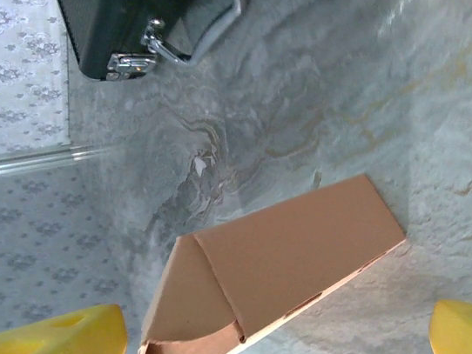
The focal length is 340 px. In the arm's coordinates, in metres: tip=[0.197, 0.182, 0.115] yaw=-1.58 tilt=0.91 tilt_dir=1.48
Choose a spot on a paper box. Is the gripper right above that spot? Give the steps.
Paper box: pixel (239, 277)
Spot straight below the gripper: (454, 217)
Gap right in the picture ≈ -0.031 m
Gap up in the picture ≈ -0.005 m
Picture right, in the arm's axes = (cos(yaw), sin(yaw)) = (cos(-1.58), sin(-1.58)) = (-0.009, -1.000)
Picture up, in the arm's axes = (-sin(yaw), cos(yaw)) = (1.000, -0.009)
Move = gap right × picture right + gap up × picture up = -0.031 × (-0.009, -1.000) + (-0.005) × (1.000, -0.009) = (-0.005, 0.031) m
Goal = tip + move = (0.197, 0.182) + (-0.005, 0.031) = (0.192, 0.213) m
Distance to move = √((-0.005)² + 0.031²) = 0.031 m
Lined up (within 0.02 m)? 0.031 ≥ 0.02, so no
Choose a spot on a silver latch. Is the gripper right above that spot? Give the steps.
Silver latch: pixel (123, 66)
Spot straight below the gripper: (454, 217)
Gap right in the picture ≈ -0.273 m
Gap up in the picture ≈ 0.064 m
Picture right, in the arm's axes = (cos(yaw), sin(yaw)) = (cos(-1.58), sin(-1.58)) = (-0.009, -1.000)
Picture up, in the arm's axes = (-sin(yaw), cos(yaw)) = (1.000, -0.009)
Move = gap right × picture right + gap up × picture up = -0.273 × (-0.009, -1.000) + 0.064 × (1.000, -0.009) = (0.066, 0.272) m
Goal = tip + move = (0.197, 0.182) + (0.066, 0.272) = (0.263, 0.454) m
Distance to move = √(0.066² + 0.272²) = 0.280 m
Lined up (within 0.02 m)? 0.280 ≥ 0.02, so no
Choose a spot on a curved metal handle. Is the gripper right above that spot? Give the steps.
Curved metal handle: pixel (152, 40)
Spot straight below the gripper: (454, 217)
Gap right in the picture ≈ -0.230 m
Gap up in the picture ≈ 0.083 m
Picture right, in the arm's axes = (cos(yaw), sin(yaw)) = (cos(-1.58), sin(-1.58)) = (-0.009, -1.000)
Picture up, in the arm's axes = (-sin(yaw), cos(yaw)) = (1.000, -0.009)
Move = gap right × picture right + gap up × picture up = -0.230 × (-0.009, -1.000) + 0.083 × (1.000, -0.009) = (0.085, 0.229) m
Goal = tip + move = (0.197, 0.182) + (0.085, 0.229) = (0.282, 0.411) m
Distance to move = √(0.085² + 0.229²) = 0.244 m
Lined up (within 0.02 m)? 0.244 ≥ 0.02, so no
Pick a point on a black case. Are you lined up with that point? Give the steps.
Black case: pixel (119, 21)
Spot straight below the gripper: (454, 217)
Gap right in the picture ≈ -0.230 m
Gap up in the picture ≈ 0.096 m
Picture right, in the arm's axes = (cos(yaw), sin(yaw)) = (cos(-1.58), sin(-1.58)) = (-0.009, -1.000)
Picture up, in the arm's axes = (-sin(yaw), cos(yaw)) = (1.000, -0.009)
Move = gap right × picture right + gap up × picture up = -0.230 × (-0.009, -1.000) + 0.096 × (1.000, -0.009) = (0.098, 0.229) m
Goal = tip + move = (0.197, 0.182) + (0.098, 0.229) = (0.295, 0.411) m
Distance to move = √(0.098² + 0.229²) = 0.249 m
Lined up (within 0.02 m)? 0.249 ≥ 0.02, so no
